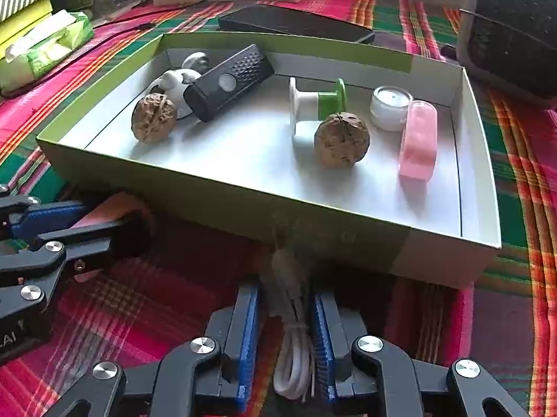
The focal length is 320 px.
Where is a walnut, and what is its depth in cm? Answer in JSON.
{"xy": [342, 136], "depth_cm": 14.9}
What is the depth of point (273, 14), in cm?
31.4
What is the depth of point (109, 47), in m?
0.32
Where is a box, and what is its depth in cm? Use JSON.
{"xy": [244, 198], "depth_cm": 11.9}
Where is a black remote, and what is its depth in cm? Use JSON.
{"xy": [247, 68], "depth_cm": 20.4}
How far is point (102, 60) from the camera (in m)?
0.30
